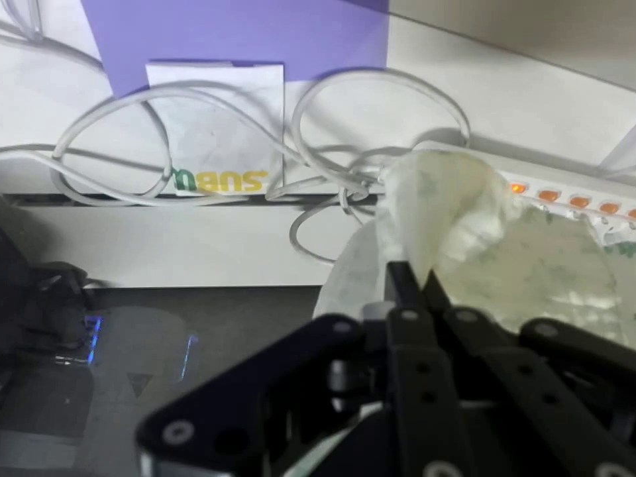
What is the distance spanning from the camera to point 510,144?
1.747 ft

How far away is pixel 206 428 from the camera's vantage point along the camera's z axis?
0.285 ft

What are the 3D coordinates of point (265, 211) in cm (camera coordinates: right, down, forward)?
(-6.4, -3.3, 58.9)

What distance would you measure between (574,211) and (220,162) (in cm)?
40.6

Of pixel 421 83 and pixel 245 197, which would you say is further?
pixel 245 197

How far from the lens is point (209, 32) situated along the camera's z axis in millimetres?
432

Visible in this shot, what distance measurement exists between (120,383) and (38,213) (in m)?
0.284

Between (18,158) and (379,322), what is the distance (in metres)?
0.521

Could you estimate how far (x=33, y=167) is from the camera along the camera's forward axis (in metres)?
0.529

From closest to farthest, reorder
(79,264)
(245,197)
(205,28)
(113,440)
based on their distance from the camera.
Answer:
1. (205,28)
2. (245,197)
3. (79,264)
4. (113,440)

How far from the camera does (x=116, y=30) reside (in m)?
0.426

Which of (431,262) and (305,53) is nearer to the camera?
(431,262)

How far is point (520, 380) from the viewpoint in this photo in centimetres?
9.4

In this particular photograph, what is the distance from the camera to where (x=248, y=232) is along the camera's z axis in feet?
2.019

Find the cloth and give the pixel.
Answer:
(547, 258)

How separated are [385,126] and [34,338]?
56.2cm

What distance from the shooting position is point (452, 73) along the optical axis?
0.468 m

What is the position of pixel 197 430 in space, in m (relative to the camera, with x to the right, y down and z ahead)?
(-0.021, 0.034, 0.086)
